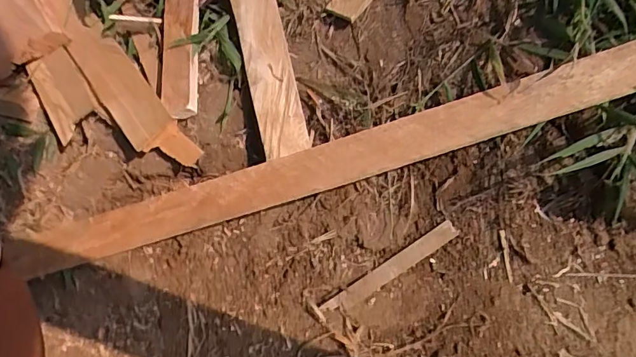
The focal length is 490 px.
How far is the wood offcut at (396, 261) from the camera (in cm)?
56.9
